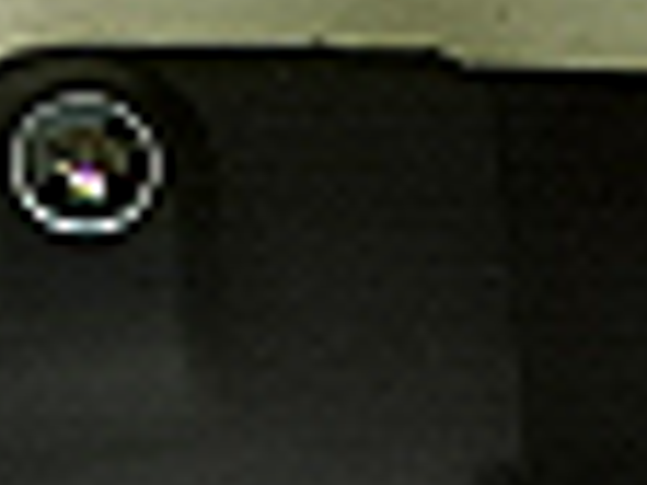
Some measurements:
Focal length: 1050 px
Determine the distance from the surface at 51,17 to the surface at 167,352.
37 cm
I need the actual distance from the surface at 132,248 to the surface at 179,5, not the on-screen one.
35 cm
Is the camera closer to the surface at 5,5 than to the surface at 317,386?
no
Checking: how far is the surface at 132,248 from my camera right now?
43 cm
